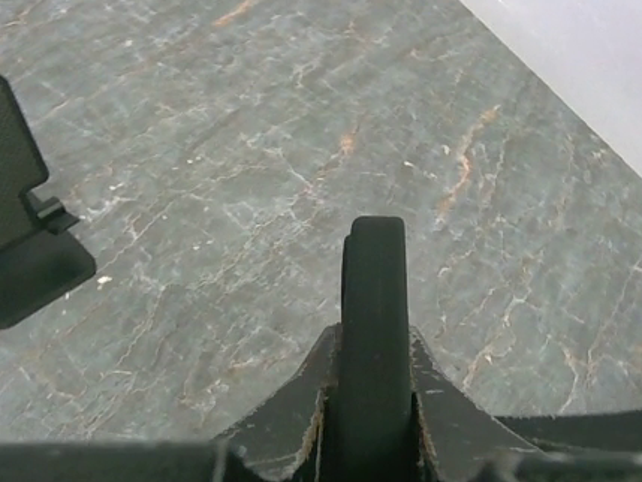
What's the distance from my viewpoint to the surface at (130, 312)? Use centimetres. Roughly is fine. The depth is 39 cm.
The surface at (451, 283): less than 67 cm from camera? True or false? True
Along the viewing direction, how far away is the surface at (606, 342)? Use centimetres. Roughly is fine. It's 47 cm away.
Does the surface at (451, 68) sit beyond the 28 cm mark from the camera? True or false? True
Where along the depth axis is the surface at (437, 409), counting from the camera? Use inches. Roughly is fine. Around 4 in.
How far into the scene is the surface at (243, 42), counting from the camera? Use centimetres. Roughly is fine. 55 cm, roughly.
